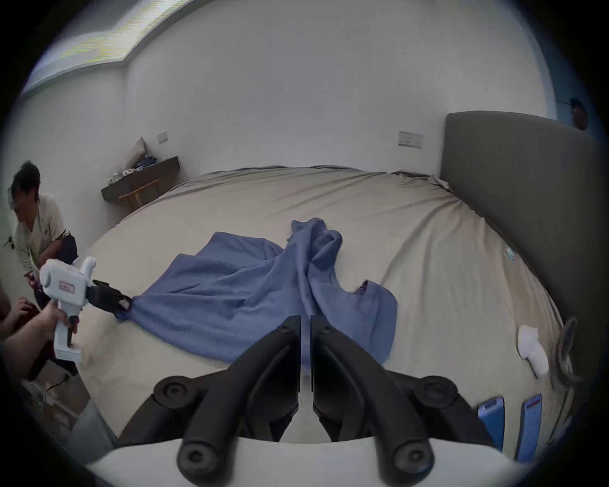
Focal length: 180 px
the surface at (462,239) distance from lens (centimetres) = 42.3
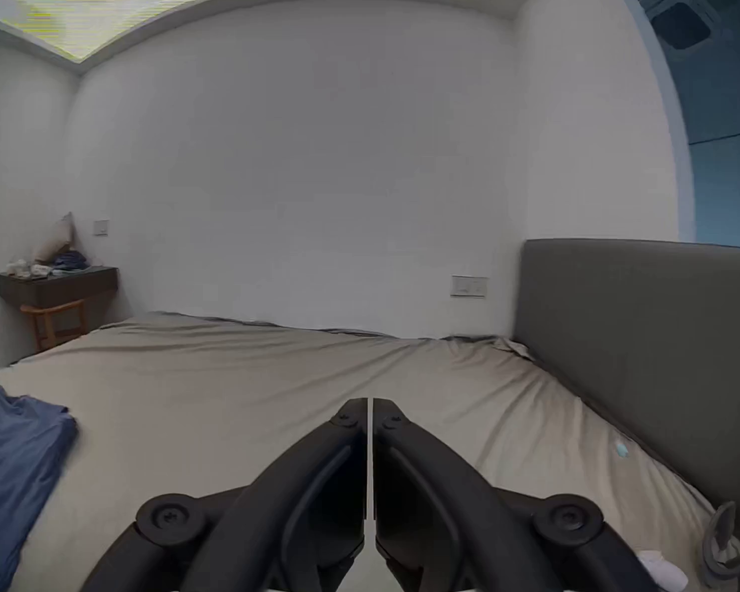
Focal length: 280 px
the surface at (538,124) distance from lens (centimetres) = 106.7
